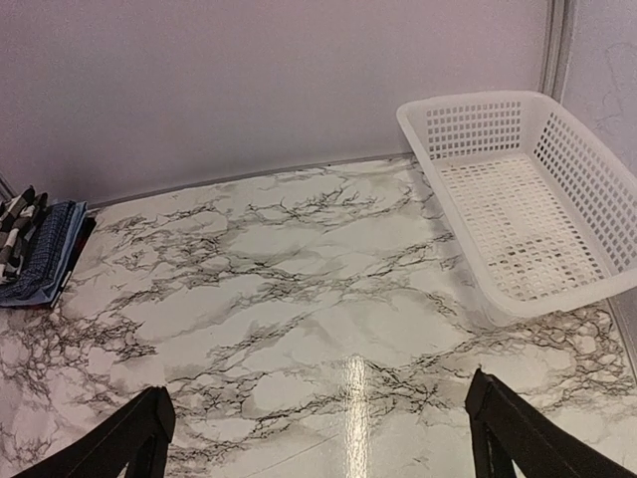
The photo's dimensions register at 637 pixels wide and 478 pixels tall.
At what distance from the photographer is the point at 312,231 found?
18.51 inches

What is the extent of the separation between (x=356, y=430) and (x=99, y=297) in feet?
1.409

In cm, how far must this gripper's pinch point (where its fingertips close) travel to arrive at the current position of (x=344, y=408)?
24.2

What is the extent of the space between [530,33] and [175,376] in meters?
0.678

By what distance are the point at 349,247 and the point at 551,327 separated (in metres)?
0.267

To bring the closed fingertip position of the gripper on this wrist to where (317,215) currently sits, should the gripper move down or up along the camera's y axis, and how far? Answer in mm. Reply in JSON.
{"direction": "up", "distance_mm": 82}

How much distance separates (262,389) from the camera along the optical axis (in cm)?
33.3

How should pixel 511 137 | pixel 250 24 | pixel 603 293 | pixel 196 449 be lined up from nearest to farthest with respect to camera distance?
pixel 603 293 → pixel 196 449 → pixel 250 24 → pixel 511 137

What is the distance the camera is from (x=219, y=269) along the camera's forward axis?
1.499ft

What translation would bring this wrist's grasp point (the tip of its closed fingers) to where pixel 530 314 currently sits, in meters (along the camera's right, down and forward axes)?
(0.169, 0.008, 0.128)

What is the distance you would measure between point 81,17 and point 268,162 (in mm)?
416

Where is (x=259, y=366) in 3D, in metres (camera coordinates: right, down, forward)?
(-0.055, 0.141, 0.352)

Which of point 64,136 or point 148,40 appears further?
point 64,136

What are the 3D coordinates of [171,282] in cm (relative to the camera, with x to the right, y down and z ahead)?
(-19.7, 6.5, 45.9)

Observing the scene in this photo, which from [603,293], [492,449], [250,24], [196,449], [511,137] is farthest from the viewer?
[511,137]

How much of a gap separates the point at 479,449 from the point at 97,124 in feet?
2.261

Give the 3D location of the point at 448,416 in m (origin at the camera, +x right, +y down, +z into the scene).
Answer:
(0.131, 0.170, 0.275)

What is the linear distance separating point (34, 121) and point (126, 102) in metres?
0.249

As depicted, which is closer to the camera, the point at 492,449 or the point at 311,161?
the point at 492,449

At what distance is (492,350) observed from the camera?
30.7 centimetres

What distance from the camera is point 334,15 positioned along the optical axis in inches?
15.68

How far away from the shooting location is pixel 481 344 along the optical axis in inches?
12.40

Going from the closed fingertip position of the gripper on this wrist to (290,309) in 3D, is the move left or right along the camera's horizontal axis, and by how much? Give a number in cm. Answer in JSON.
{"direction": "left", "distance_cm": 2.4}

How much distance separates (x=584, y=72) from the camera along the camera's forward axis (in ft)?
1.128

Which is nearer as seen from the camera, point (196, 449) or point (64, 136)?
point (196, 449)

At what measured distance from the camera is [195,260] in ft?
1.573

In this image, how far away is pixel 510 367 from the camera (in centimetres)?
28.9
